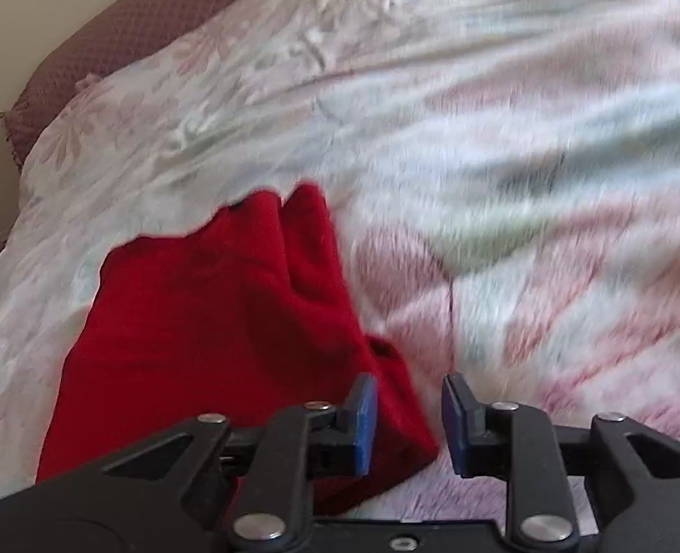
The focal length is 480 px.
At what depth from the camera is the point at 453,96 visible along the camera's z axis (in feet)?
1.381

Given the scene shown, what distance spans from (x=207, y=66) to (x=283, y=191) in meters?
1.239

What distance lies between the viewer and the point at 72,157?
4.758 ft

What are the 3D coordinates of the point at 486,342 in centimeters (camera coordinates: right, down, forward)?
(6.0, 2.8, 19.0)

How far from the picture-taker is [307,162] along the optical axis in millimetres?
476

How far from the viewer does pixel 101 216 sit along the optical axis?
0.807 metres

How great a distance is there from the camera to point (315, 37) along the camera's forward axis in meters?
1.068

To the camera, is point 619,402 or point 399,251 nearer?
point 619,402

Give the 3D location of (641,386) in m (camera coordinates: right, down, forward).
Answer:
(0.101, 0.038, 0.136)

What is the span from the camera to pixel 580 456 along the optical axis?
0.266 ft

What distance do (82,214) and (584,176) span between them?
1.013 meters

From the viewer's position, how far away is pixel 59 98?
173.3 centimetres

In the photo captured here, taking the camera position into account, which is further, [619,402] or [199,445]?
[619,402]

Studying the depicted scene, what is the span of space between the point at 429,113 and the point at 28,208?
1587mm

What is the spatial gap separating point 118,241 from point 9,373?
0.243 metres

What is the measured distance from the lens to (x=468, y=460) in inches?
3.56

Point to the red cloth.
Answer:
(218, 349)

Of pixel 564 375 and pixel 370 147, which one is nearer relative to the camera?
pixel 564 375
